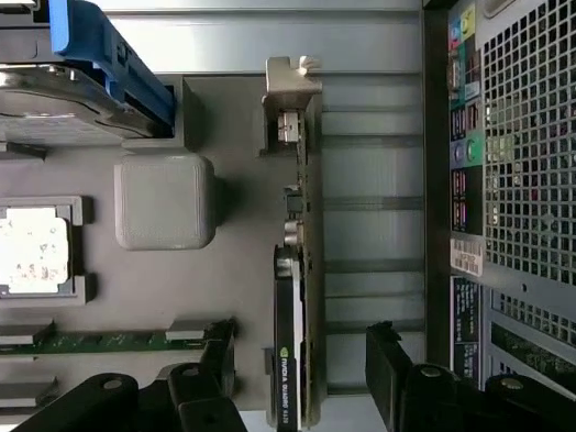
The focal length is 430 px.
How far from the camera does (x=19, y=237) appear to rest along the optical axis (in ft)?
0.81

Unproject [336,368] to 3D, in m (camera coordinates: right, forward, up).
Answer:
(0.032, 0.283, -0.099)

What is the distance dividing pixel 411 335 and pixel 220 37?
226 millimetres

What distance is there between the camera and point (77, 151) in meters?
0.26

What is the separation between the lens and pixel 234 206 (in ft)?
0.89

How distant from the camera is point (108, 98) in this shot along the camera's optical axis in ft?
0.48

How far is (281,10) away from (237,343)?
212 mm

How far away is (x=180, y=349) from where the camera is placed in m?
0.24

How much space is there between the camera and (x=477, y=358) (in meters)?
0.27

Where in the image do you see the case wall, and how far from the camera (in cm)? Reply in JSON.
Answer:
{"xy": [552, 156], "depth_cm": 17.0}

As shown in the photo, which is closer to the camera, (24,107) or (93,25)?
(93,25)

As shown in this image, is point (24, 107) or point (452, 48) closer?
point (24, 107)

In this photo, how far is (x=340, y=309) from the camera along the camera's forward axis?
28.1 centimetres

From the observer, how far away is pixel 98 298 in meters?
0.27

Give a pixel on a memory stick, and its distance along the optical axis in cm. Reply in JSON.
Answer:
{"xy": [91, 340], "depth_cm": 25.5}

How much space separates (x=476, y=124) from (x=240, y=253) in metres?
0.15

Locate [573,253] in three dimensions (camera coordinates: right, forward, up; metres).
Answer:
(0.104, 0.160, -0.014)

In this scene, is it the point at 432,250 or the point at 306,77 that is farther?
the point at 432,250

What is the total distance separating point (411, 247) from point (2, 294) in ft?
0.82

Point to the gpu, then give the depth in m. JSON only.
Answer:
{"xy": [294, 266], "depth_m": 0.197}
